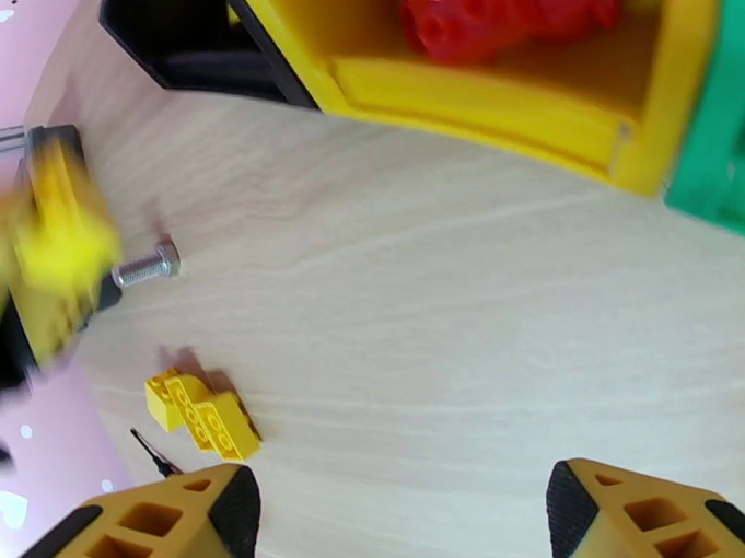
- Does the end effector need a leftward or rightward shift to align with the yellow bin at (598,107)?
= right
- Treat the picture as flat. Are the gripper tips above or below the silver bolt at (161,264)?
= below
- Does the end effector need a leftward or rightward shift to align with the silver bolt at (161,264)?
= left
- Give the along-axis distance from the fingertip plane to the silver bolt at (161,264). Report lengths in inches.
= 8.0
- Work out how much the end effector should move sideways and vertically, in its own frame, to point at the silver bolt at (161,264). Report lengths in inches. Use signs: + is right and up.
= (-6.5, -2.0)
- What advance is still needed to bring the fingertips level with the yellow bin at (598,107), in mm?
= 53
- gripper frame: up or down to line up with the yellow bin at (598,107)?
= up
